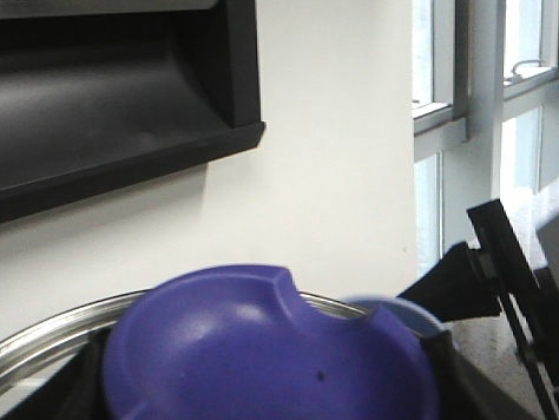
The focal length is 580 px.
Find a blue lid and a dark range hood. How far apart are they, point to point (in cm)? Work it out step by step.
Blue lid: at (267, 404), depth ≈ 11.4 cm
Dark range hood: at (89, 84), depth ≈ 42.0 cm
Offset in the image plane ≈ 18.3 cm
Depth offset = 42.0 - 11.4 = 30.6 cm
Total distance = √(offset in the image plane² + depth offset²) = √(18.3² + 30.6²) = 35.7 cm
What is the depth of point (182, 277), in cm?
13.0
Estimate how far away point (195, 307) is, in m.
0.128
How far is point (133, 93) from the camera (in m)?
0.442
